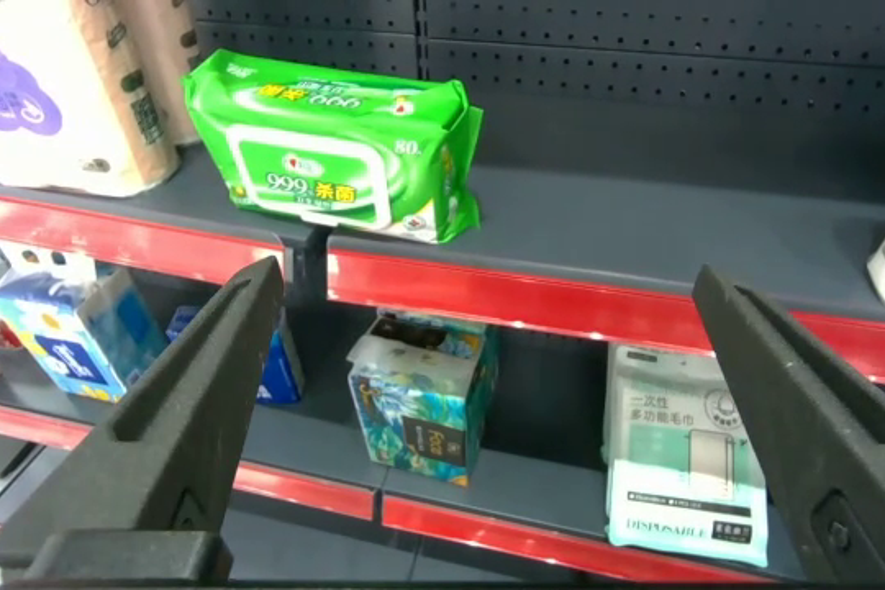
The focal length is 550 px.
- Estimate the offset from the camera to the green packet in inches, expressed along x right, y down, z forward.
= (-2.7, -3.9, 13.6)
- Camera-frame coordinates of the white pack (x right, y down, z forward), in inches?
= (10.7, 9.2, 24.3)
